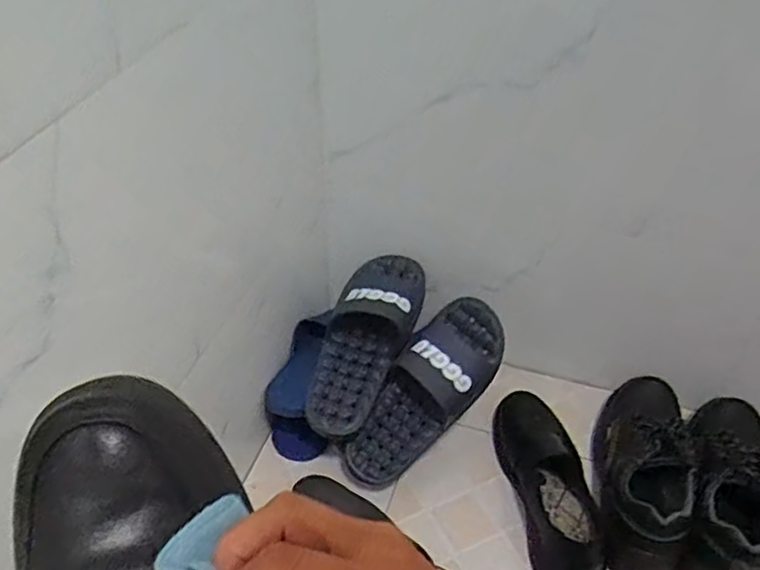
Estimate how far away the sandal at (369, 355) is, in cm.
86.5
